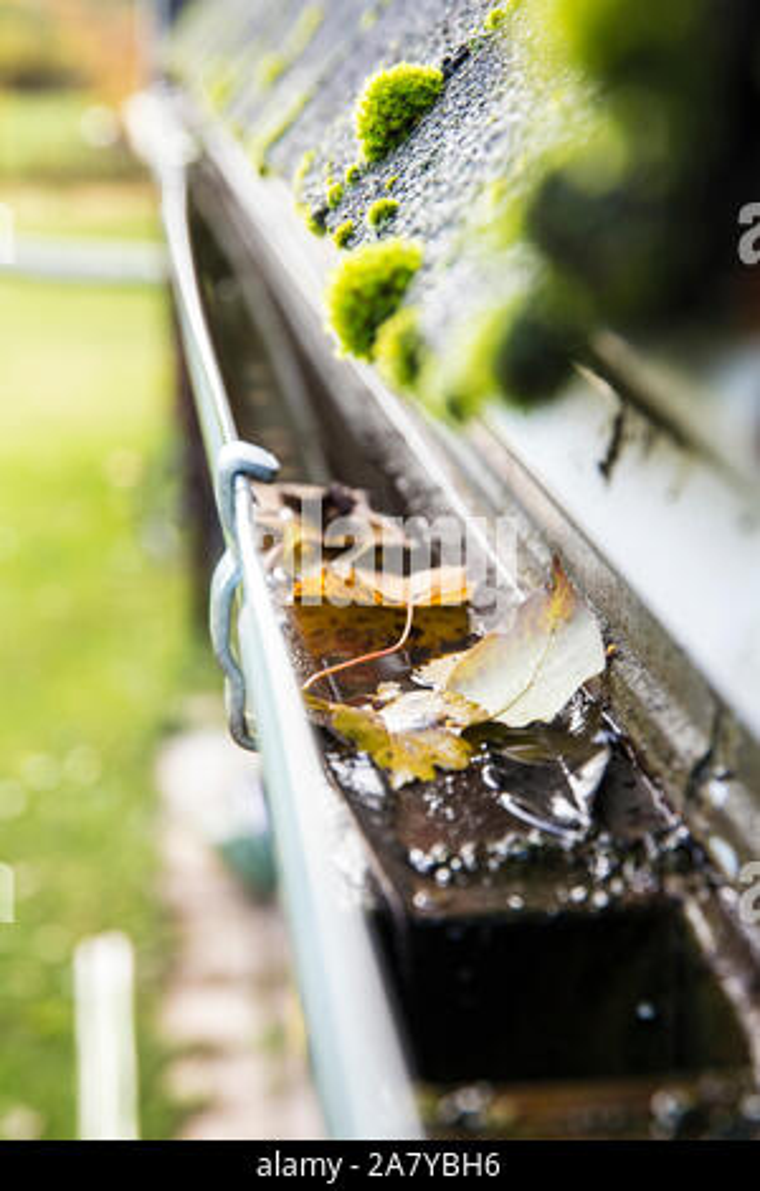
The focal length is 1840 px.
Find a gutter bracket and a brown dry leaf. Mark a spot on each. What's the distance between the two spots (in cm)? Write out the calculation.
Gutter bracket: at (231, 576), depth ≈ 54.7 cm
Brown dry leaf: at (528, 660), depth ≈ 52.6 cm
Offset across the image ≈ 9.0 cm
Depth offset = 54.7 − 52.6 = 2.1 cm
Total distance = √(offset across the image² + depth offset²) = √(9.0² + 2.1²) = 9.2 cm
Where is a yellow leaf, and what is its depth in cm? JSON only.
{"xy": [401, 746], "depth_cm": 50.4}
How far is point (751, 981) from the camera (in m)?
0.448
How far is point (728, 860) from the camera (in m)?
0.469
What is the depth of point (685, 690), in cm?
48.8
